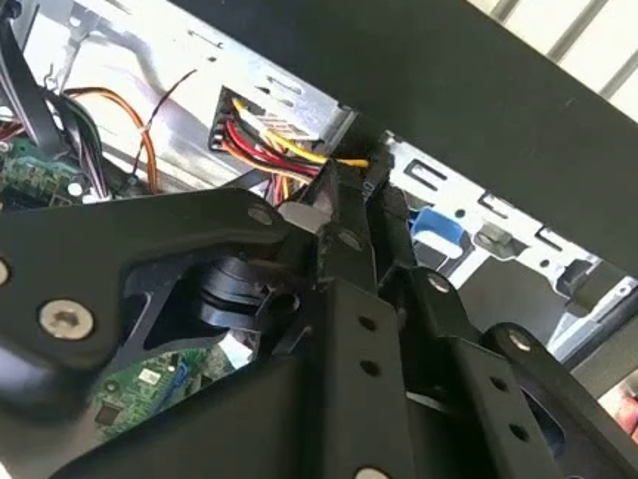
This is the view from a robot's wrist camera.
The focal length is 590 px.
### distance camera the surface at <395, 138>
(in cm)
15.7 centimetres

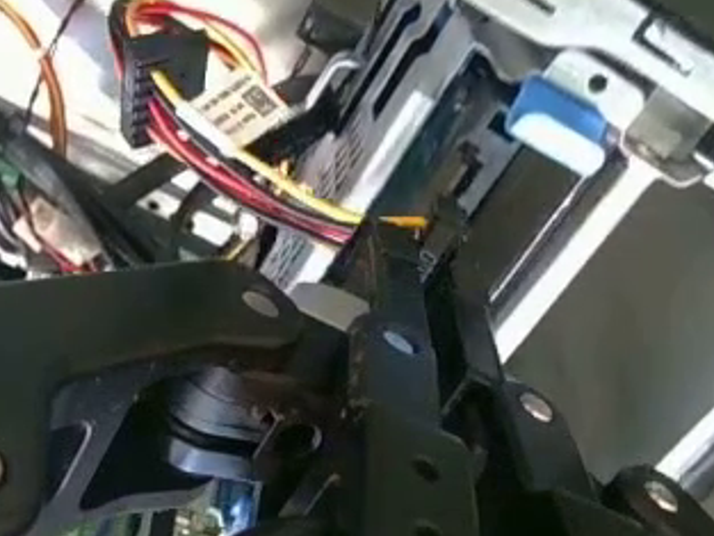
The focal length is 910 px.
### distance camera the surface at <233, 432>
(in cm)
10.9 centimetres

